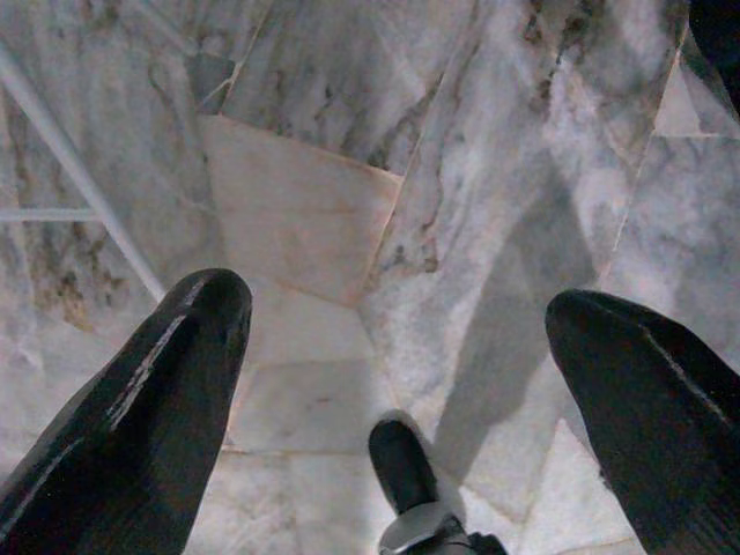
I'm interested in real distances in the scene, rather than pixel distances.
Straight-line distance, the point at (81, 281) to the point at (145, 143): 22.7 centimetres.
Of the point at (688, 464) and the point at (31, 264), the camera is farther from the point at (31, 264).
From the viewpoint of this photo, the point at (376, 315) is 65.1 centimetres away.
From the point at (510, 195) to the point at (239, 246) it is 39.3 centimetres.
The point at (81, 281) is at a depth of 69.4 centimetres.
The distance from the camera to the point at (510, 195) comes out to 66.2 centimetres.
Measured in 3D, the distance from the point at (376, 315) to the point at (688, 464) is 59.0 centimetres.
